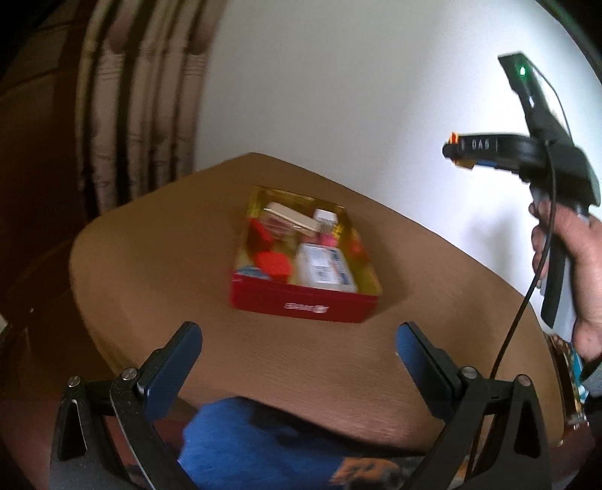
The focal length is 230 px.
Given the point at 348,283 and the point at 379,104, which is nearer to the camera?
the point at 348,283

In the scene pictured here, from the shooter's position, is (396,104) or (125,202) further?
(125,202)

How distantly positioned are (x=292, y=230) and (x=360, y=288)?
0.483ft

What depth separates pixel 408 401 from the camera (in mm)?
239

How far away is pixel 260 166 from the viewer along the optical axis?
652mm

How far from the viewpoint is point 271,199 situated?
455 millimetres

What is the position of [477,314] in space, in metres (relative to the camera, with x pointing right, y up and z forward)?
(0.426, -0.144, 0.427)

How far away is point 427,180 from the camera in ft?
1.98

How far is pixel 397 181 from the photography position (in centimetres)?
64.9

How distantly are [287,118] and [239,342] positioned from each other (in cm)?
68.6

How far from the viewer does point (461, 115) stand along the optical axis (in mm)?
455

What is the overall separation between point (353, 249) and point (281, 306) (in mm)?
176

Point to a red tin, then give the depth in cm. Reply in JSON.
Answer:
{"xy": [301, 306], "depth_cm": 27.1}

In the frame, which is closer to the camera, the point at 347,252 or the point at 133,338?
the point at 133,338

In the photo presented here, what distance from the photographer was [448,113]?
474 millimetres

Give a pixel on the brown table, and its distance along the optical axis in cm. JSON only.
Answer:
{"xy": [158, 249], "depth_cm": 30.0}

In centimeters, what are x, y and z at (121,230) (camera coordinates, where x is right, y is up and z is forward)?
(-29.3, 4.0, 30.0)

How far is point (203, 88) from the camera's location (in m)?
0.68

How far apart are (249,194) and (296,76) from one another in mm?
441

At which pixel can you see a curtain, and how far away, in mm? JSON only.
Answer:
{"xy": [139, 113], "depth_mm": 510}
